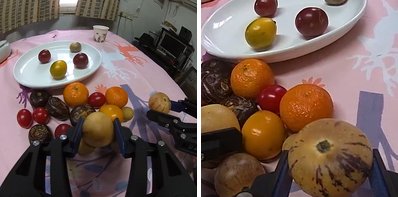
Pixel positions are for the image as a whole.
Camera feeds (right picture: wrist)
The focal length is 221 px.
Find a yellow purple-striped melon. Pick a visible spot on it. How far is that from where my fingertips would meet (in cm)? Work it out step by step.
Where the fingertips would meet: pixel (333, 160), depth ≈ 12.9 cm
Yellow purple-striped melon: pixel (331, 163), depth ≈ 9.3 cm
Forward = object depth − fingertip depth = 9.3 − 12.9 = -3.6 cm
Right of the fingertips ≈ -0.1 cm
Down from the fingertips ≈ -0.9 cm
Straight-line distance = √(forward² + right² + down²) = √((-3.6)² + (-0.1)² + (-0.9)²) = 3.7 cm
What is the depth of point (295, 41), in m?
0.279
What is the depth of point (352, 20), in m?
0.245
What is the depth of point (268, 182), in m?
0.085
